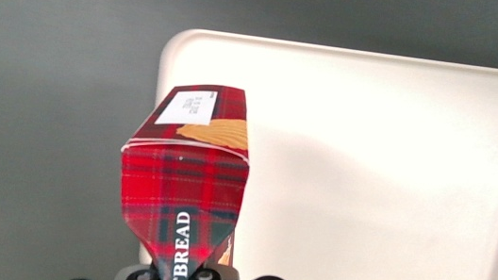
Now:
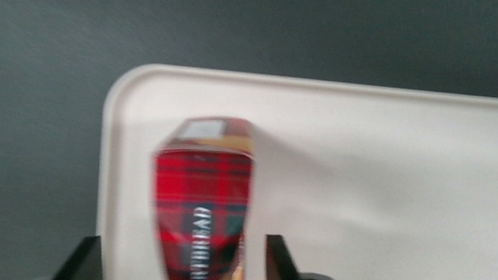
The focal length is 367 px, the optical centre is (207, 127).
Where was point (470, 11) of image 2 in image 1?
[412, 2]
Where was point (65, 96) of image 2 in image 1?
[137, 52]
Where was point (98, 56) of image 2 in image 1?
[162, 24]
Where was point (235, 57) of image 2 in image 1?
[255, 28]
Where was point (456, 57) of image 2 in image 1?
[402, 33]
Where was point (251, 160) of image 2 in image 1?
moved
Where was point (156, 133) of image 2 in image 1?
[199, 78]
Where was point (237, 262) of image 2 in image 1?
moved
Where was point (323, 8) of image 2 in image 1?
out of view
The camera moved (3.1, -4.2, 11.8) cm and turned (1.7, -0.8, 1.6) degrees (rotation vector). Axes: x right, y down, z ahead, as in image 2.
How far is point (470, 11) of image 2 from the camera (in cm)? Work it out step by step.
Same point in image 1: (412, 2)
Lens distortion: small
Corrected for the turn = (412, 2) rotated by (-1.7, 0.8, -1.6) degrees = (413, 7)
Shift in x = 413 - 470 = -57 px
Pixels from centre = 413 - 207 = 206 px
Depth = (focal length × move right - pixels from centre × move ahead) / shift = (367 × 3.1 - 206 × 11.8) / (-57) = (1137.7 - 2430.8) / (-57) = -1293.1 / (-57) = 22.7 cm
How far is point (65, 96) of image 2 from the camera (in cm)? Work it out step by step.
Same point in image 1: (137, 52)
Lens distortion: small
Corrected for the turn = (137, 52) rotated by (-1.7, 0.8, -1.6) degrees = (141, 65)
Shift in x = 141 - 65 = 76 px
Pixels from centre = 141 - 207 = -66 px
Depth = (focal length × move right - pixels from centre × move ahead) / shift = (367 × 3.1 - (-66) × 11.8) / 76 = (1137.7 - (-778.8)) / 76 = 1916.5 / 76 = 25.2 cm
